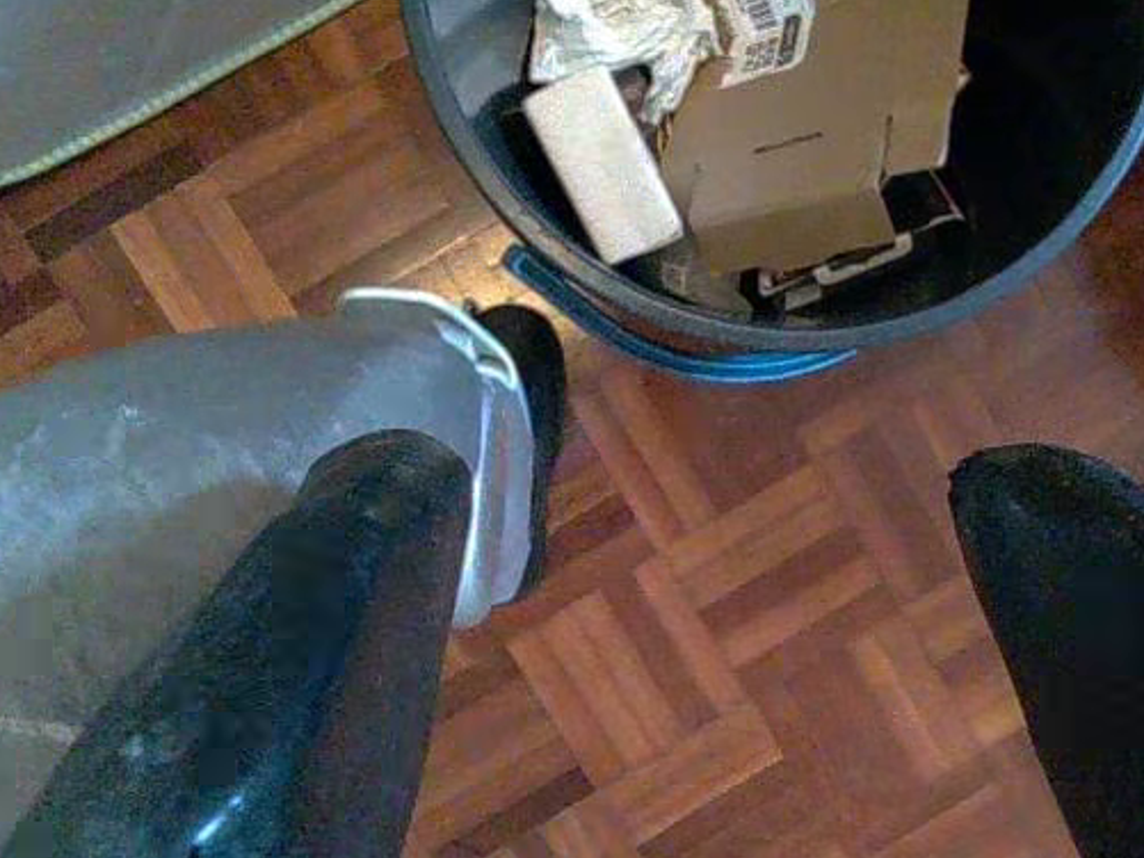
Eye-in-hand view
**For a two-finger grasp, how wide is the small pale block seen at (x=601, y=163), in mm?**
~41 mm

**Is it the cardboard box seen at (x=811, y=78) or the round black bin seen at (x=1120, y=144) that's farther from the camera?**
The cardboard box

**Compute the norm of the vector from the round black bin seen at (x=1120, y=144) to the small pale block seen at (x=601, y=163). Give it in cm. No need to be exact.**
~21 cm

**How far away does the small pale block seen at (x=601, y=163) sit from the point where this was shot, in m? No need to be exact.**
~0.41 m

